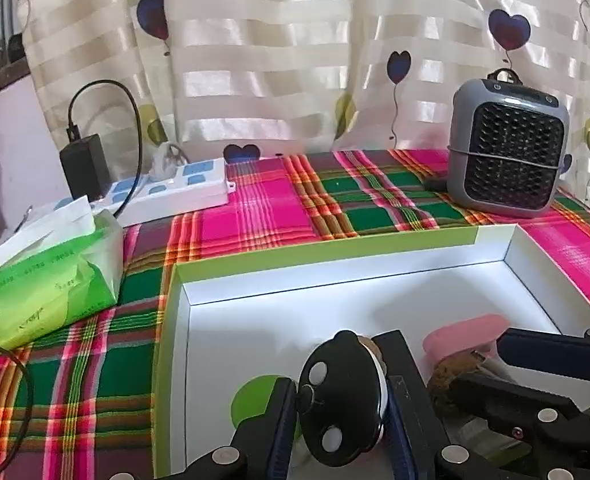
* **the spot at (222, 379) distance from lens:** 6.9 in.
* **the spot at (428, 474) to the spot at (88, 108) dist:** 18.1 in.
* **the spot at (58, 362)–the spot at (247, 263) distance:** 5.9 in.
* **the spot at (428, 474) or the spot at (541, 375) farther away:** The spot at (541, 375).
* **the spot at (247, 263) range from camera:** 8.4 in.
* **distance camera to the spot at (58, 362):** 7.5 in.
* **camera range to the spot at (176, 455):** 5.0 in.
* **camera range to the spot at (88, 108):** 13.9 in.
